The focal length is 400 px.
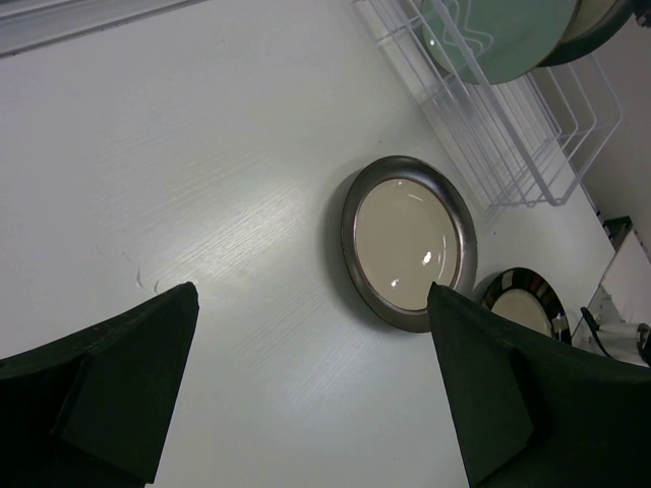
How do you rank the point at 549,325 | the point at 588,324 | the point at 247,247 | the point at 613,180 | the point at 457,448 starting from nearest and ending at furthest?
1. the point at 247,247
2. the point at 457,448
3. the point at 549,325
4. the point at 588,324
5. the point at 613,180

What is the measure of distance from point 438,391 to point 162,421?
0.454 m

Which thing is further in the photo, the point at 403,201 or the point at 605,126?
the point at 605,126

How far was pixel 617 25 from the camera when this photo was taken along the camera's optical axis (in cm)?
49.0

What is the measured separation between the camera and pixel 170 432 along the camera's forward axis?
0.347 meters

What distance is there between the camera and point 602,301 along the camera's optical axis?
74.0 centimetres

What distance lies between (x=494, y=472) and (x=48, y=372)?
96 millimetres

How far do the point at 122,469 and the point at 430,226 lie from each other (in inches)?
19.05

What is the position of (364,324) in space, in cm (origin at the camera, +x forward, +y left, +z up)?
(46.8, -4.1, -9.4)

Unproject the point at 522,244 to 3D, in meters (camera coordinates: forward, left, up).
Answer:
(0.651, -0.316, 0.000)

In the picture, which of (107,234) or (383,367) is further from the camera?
(383,367)

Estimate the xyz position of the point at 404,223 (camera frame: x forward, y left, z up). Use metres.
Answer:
(0.514, -0.096, 0.028)

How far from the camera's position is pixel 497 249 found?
0.616 meters

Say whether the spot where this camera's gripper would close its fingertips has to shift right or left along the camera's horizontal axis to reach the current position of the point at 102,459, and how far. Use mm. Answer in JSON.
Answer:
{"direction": "left", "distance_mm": 44}

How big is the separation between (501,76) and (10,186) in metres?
0.597

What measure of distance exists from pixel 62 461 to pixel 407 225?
0.472 metres

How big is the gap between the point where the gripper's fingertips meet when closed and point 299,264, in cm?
29.1

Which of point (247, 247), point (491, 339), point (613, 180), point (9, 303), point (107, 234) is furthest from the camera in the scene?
point (613, 180)

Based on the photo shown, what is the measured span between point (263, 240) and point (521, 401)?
0.362 m

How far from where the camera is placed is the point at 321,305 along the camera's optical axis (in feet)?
1.457

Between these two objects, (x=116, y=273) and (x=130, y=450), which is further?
(x=116, y=273)

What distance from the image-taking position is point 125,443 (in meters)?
0.098

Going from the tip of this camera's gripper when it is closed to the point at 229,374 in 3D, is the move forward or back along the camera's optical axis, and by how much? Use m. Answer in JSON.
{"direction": "forward", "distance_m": 0.232}

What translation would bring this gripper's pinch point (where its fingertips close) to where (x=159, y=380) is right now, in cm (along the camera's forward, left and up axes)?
(-3.3, 4.3, -2.2)

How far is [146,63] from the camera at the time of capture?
392 millimetres

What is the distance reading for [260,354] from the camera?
0.400 metres

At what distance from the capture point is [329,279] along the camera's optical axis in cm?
45.4
